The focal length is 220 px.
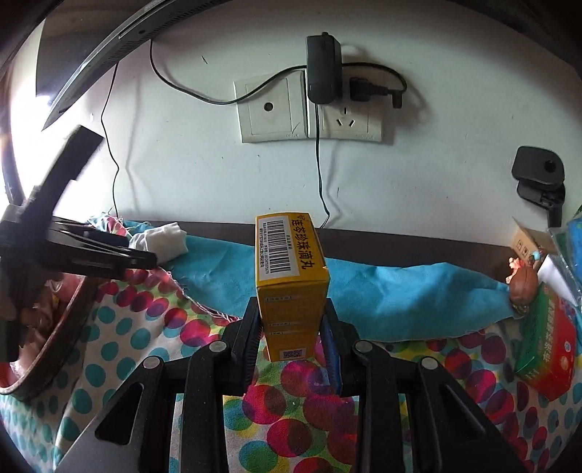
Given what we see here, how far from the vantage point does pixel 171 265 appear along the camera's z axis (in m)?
0.239

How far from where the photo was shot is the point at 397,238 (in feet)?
0.812

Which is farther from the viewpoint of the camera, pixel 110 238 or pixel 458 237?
pixel 458 237

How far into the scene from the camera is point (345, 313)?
0.170 metres

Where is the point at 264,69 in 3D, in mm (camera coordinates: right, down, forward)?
(-27, -192, 182)

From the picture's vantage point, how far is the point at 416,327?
141 millimetres

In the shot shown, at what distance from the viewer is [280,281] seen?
0.080 metres

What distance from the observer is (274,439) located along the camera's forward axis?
97 mm

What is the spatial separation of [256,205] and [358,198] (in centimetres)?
13.1

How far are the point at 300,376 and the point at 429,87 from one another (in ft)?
0.914

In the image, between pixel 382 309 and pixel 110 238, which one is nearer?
pixel 382 309

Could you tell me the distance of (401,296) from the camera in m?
0.165

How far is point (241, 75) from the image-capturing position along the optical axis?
7.52 inches

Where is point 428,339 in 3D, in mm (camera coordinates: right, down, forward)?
(104, 68, 135)

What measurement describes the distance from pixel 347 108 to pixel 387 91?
4.6 centimetres

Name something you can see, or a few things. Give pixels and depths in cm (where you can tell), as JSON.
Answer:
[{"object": "socket plate", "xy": [309, 109], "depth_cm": 19.6}, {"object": "small brown figurine", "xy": [524, 284]}, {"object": "polka-dot cloth", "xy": [284, 400], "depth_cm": 11.8}, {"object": "cardboard box", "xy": [527, 244]}, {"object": "yellow medicine box", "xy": [289, 269], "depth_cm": 8.5}, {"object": "black charger", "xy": [324, 73], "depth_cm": 13.7}]

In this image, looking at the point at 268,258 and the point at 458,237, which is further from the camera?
the point at 458,237

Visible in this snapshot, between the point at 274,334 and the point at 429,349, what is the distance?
121 millimetres
